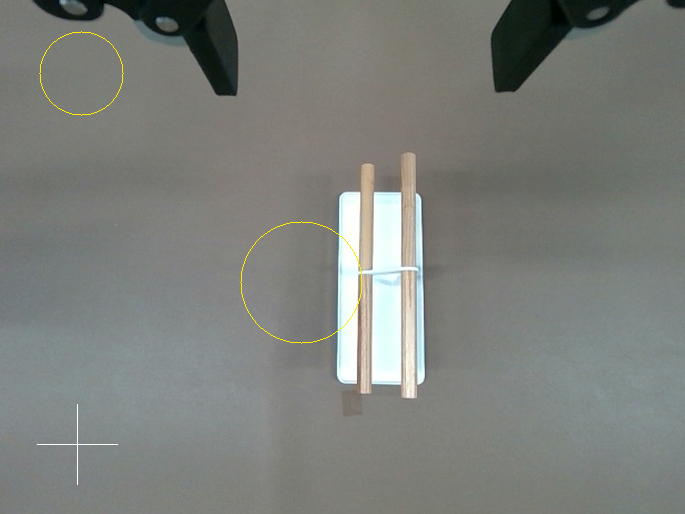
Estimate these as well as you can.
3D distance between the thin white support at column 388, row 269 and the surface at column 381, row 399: 176 millimeters
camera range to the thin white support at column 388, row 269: 449 millimeters
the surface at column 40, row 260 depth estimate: 562 millimeters
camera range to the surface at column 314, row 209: 565 millimeters
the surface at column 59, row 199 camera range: 575 millimeters
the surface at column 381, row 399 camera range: 524 millimeters
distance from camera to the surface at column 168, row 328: 544 millimeters
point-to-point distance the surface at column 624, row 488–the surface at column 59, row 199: 793 millimeters
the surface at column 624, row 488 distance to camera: 503 millimeters
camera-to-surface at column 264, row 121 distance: 587 millimeters
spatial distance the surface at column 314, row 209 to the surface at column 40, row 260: 371 millimeters
